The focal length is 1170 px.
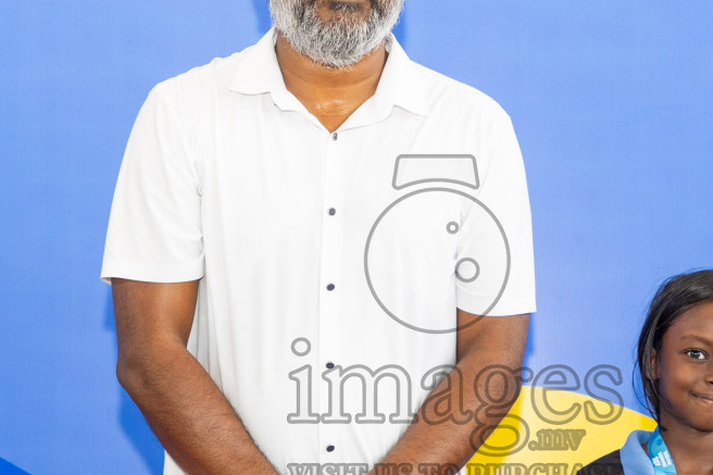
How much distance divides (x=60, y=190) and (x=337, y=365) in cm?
99

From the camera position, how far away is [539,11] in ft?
7.86

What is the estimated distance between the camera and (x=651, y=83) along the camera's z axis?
2.39 meters

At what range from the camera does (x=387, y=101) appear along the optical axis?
1.77 m

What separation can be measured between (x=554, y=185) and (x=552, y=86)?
201 mm

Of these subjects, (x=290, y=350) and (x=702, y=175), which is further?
(x=702, y=175)

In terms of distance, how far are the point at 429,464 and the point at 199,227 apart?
49 centimetres

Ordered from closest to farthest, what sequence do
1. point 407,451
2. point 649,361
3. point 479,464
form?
point 407,451
point 649,361
point 479,464

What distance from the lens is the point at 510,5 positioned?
7.88 ft

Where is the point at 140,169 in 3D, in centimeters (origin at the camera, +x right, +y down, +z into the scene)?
(-31, -10, 174)

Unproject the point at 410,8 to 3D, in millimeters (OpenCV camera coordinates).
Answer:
(112, -463, 2414)

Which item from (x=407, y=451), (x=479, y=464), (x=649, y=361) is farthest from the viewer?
(x=479, y=464)

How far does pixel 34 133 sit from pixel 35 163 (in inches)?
2.4

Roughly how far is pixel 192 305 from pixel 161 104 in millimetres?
300

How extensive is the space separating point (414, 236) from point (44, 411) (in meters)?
1.07

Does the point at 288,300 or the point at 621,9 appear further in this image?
the point at 621,9

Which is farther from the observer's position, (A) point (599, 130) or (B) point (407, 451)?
(A) point (599, 130)

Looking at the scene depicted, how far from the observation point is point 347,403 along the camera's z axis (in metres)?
1.67

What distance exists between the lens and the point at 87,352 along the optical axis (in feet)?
7.92

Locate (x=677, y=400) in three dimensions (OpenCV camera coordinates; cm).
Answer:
(51, 26, 183)

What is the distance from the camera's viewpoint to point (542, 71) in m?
2.39

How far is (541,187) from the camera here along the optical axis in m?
2.38

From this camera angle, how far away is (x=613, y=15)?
7.85 feet
